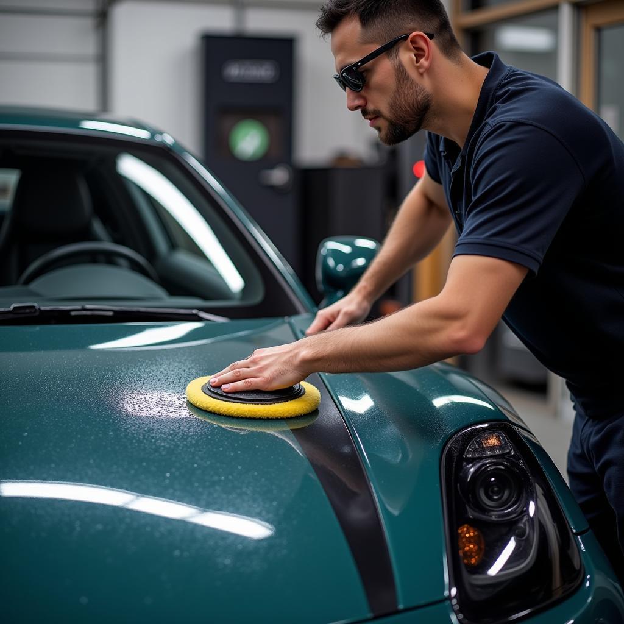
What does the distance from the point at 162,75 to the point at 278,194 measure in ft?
5.26

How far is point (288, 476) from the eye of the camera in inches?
43.3

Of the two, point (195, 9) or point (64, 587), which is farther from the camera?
point (195, 9)

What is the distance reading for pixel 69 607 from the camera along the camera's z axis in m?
0.90

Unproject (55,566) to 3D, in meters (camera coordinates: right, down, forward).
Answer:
(-0.30, 0.30, 0.93)

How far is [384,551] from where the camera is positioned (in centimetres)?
103

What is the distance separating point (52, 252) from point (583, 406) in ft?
4.40

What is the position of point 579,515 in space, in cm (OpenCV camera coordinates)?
(43, 32, 127)

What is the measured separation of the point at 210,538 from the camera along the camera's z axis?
0.98 metres

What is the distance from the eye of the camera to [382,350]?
4.13ft

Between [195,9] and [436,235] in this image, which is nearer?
[436,235]

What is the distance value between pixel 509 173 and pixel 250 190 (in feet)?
21.5

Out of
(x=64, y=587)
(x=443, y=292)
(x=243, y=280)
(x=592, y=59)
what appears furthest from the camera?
(x=592, y=59)

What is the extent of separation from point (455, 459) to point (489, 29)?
14.9 ft

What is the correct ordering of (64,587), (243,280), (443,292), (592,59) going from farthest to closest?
(592,59) > (243,280) > (443,292) > (64,587)

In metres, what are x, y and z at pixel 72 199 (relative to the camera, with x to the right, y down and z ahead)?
(-0.68, -0.32, 2.24)

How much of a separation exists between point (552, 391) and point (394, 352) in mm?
3486

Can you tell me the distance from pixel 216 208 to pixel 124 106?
19.4 feet

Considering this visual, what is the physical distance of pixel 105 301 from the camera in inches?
72.9

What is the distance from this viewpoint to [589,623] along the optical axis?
43.6 inches

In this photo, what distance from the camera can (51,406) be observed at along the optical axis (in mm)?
1229

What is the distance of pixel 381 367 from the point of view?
50.6 inches
